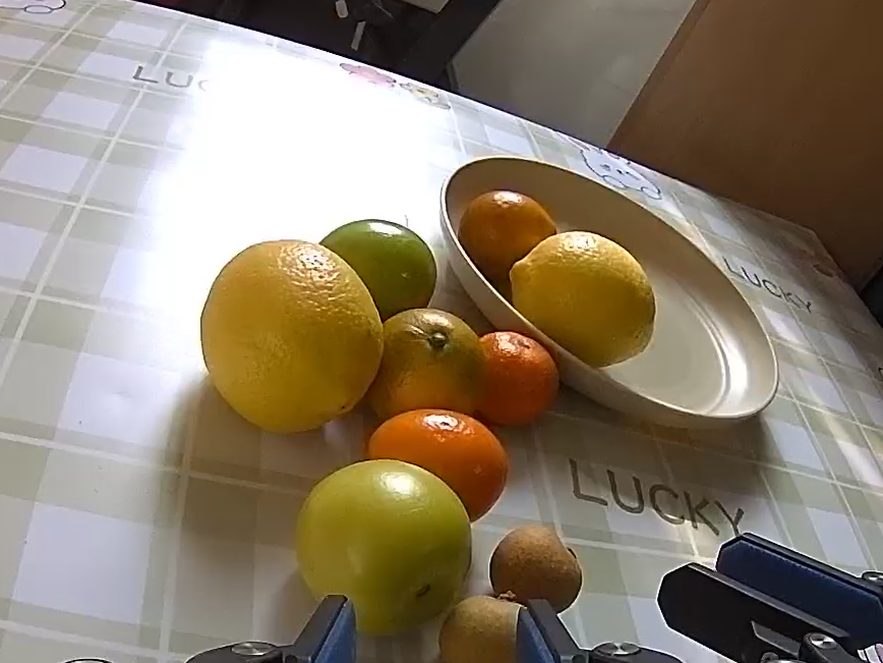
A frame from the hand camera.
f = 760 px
nearer the camera, the orange at (445, 443) or the green fruit at (383, 536):
The green fruit.
grip width for the lemon at (286, 324):
5.3 cm.
